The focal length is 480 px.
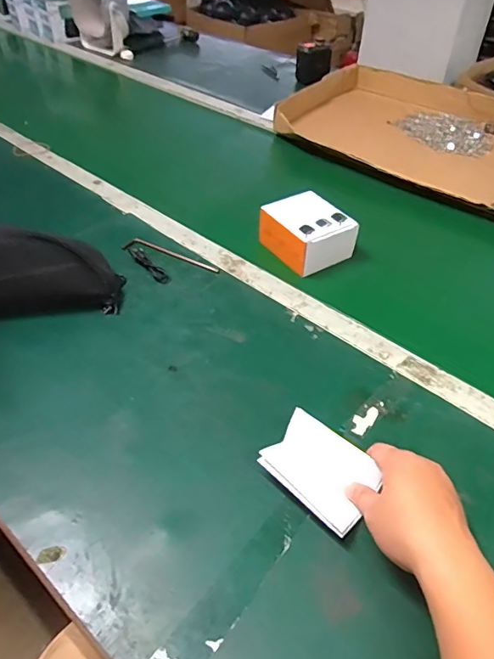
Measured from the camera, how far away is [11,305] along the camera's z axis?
0.668 m

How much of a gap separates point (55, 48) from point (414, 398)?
1515 mm

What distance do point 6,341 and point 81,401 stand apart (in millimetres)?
150

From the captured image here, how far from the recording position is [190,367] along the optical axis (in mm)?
583

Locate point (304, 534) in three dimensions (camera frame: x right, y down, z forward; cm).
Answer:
(5.2, 18.2, 43.4)

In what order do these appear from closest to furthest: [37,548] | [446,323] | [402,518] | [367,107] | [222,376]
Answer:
1. [402,518]
2. [37,548]
3. [222,376]
4. [446,323]
5. [367,107]

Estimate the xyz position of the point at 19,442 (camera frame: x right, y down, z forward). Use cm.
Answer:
(-23.2, 11.5, 50.8)

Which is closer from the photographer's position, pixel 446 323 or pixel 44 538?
pixel 44 538

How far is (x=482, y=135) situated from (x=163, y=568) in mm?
1030

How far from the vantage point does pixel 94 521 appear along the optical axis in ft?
1.480

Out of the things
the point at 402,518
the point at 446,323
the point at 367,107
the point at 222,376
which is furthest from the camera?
the point at 367,107

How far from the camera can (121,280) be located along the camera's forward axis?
0.669 m

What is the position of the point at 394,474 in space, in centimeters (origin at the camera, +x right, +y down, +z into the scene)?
(12.3, 12.0, 40.0)

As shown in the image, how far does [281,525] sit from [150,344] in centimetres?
26.9

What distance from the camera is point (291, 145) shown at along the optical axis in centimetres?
100.0

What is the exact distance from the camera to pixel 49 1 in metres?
1.360

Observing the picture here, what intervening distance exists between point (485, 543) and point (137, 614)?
308 mm

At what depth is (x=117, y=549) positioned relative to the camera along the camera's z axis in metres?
0.432

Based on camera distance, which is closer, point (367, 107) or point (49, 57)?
point (367, 107)

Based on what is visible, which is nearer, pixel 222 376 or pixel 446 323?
pixel 222 376

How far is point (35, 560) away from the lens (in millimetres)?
422

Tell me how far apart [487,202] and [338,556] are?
67.8 centimetres

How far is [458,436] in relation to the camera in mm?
505
